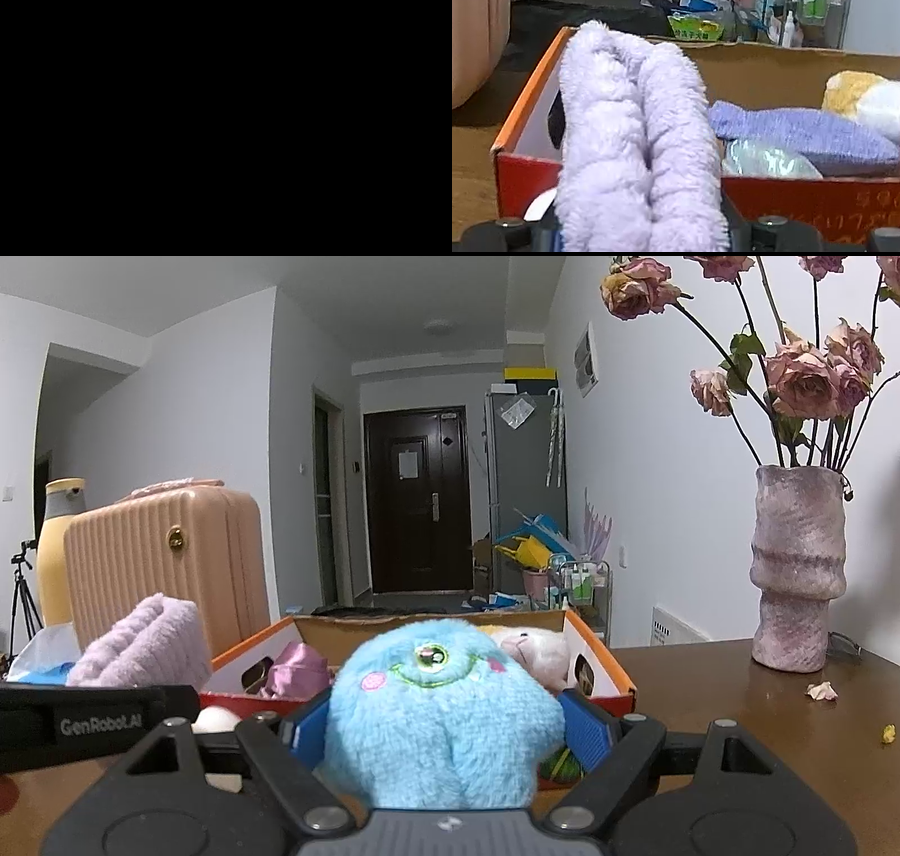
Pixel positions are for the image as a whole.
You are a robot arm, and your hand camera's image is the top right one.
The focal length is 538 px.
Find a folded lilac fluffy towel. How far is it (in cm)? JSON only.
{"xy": [639, 162], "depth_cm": 11.9}
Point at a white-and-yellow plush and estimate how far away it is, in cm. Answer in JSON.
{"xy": [897, 112], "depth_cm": 33.0}
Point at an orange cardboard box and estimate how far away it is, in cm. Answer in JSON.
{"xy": [832, 209], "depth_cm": 25.0}
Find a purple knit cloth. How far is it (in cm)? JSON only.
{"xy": [797, 137], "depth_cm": 32.1}
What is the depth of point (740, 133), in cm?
34.3
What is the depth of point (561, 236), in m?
0.108
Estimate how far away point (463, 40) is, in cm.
39.4
